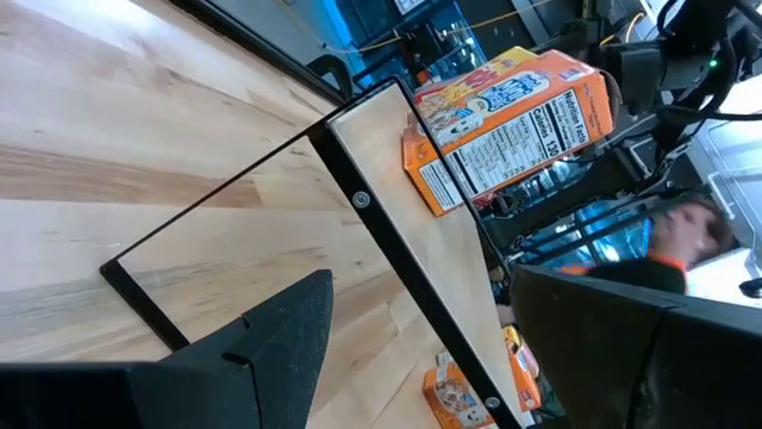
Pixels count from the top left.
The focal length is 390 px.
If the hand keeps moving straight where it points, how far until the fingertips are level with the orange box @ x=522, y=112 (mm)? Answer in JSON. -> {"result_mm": 120}
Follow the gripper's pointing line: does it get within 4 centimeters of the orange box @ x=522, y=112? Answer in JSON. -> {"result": false}
